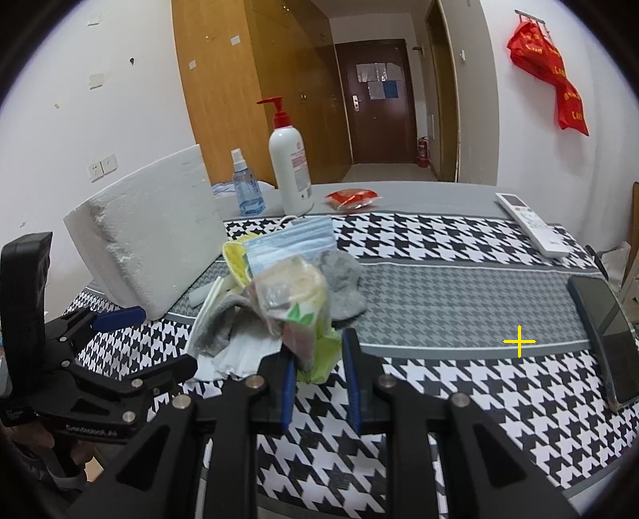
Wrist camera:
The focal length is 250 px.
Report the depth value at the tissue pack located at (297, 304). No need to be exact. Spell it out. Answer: Eight centimetres
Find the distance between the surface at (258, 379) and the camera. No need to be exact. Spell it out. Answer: Eight centimetres
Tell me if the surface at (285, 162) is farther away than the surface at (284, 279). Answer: Yes
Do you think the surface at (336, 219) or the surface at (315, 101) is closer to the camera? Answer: The surface at (336, 219)
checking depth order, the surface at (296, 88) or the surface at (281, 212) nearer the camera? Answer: The surface at (281, 212)
